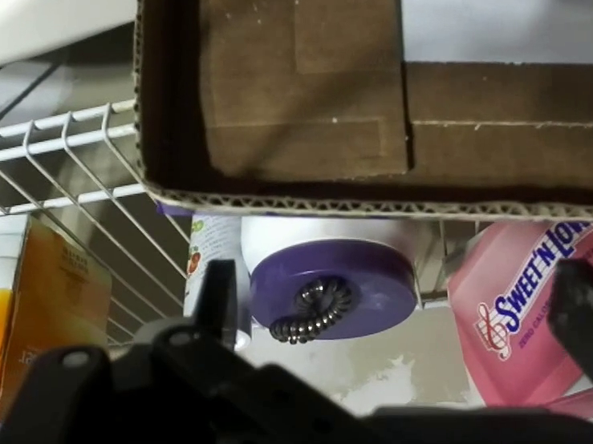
The surface at (261, 136) farther than the surface at (196, 369) by (m)? Number only. 0.080
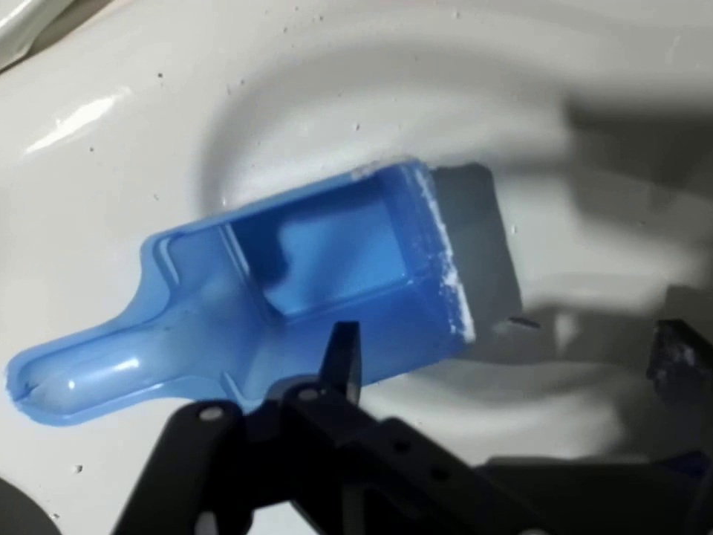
The surface at (109, 133) farther than the surface at (624, 469) by (m)? Number only. 0.095
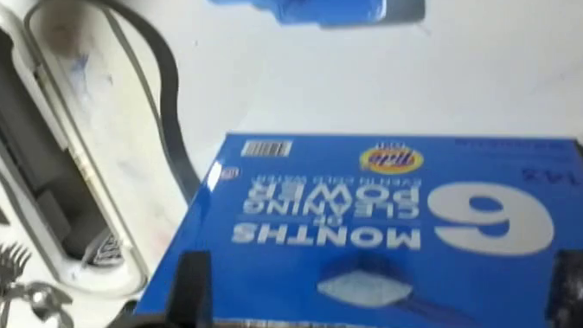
The surface at (156, 66) farther than the surface at (272, 242) by (m)? Number only. 0.123
